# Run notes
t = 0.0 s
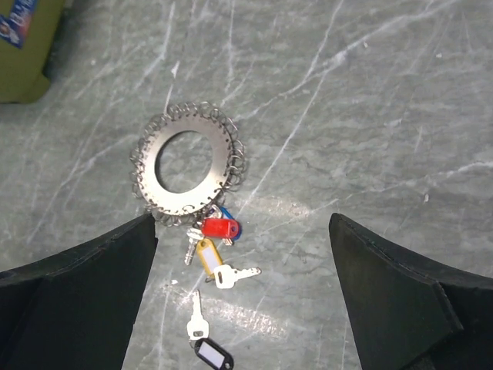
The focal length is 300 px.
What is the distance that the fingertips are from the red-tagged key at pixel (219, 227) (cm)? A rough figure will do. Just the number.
20
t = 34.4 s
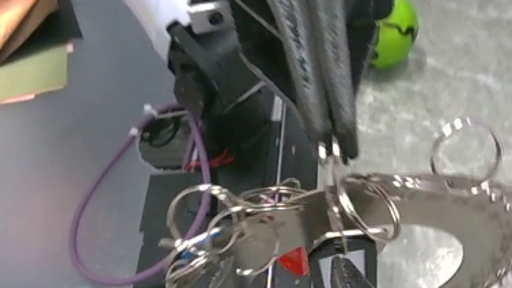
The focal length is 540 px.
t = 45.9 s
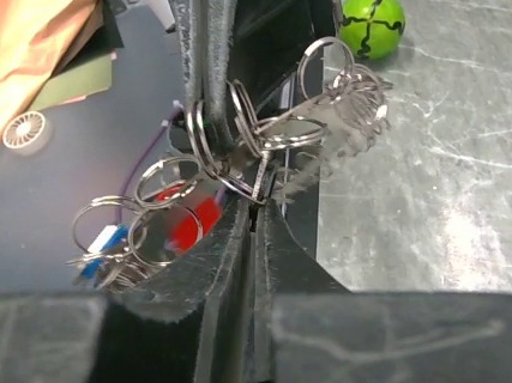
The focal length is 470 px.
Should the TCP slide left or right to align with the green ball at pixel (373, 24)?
right
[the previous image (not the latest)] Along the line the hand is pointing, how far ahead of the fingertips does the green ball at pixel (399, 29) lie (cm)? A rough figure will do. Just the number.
39
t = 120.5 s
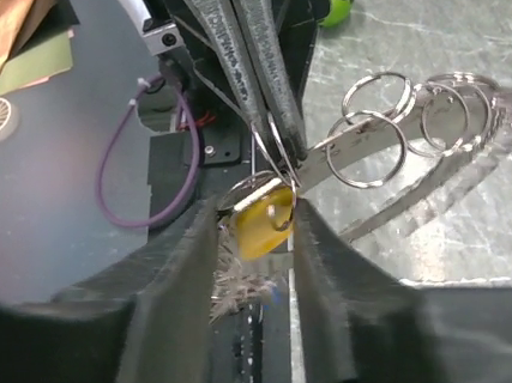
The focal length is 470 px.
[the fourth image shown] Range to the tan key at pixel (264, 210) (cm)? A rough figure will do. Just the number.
14
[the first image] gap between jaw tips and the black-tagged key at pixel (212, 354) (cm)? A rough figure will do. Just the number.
25
